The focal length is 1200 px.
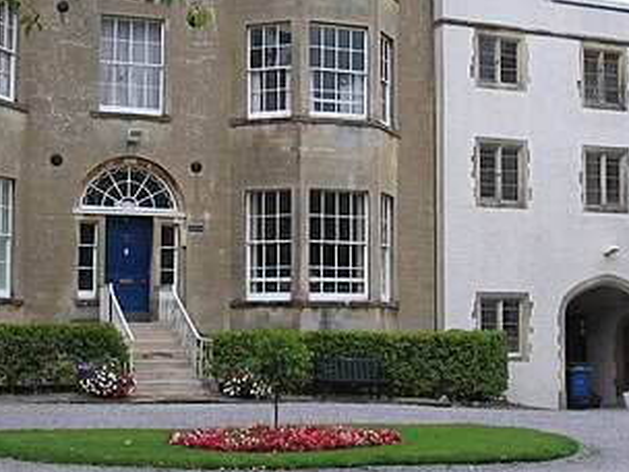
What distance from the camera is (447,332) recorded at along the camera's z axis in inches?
993

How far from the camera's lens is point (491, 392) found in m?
25.5

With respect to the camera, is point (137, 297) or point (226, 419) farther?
point (137, 297)

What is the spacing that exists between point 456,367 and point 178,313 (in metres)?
5.98

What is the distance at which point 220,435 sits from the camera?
15.6m

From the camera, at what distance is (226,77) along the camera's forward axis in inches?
1058

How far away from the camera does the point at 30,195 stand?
25103mm

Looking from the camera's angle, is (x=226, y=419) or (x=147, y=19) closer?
(x=226, y=419)

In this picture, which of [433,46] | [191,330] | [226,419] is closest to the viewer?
[226,419]

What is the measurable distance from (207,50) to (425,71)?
5.30 metres

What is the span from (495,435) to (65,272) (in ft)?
38.0

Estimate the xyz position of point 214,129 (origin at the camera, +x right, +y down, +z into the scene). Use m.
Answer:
(-2.24, -2.38, 26.62)

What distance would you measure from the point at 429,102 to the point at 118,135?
7.46 meters

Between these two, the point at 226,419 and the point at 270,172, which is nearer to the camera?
the point at 226,419

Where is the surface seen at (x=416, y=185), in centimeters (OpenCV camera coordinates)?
(241, -119, 2805)

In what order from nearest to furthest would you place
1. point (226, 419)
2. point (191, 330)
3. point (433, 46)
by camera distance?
1. point (226, 419)
2. point (191, 330)
3. point (433, 46)

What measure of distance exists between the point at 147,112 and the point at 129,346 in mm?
5606

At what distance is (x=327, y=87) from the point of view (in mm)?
26550

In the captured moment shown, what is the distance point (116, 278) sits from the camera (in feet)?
84.9

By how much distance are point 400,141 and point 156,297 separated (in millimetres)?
6777

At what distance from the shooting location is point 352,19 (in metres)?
26.6

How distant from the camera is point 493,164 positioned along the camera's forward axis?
28.9 meters

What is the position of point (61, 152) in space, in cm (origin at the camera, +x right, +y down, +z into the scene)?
(-538, -178, 2538)
